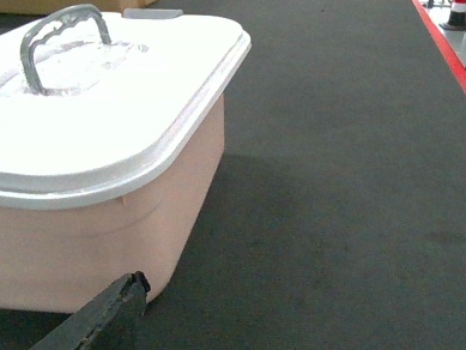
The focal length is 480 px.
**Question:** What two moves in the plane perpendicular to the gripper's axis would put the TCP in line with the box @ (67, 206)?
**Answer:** left by 131 mm, then down by 71 mm

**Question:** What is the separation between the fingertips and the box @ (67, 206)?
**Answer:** 202 mm

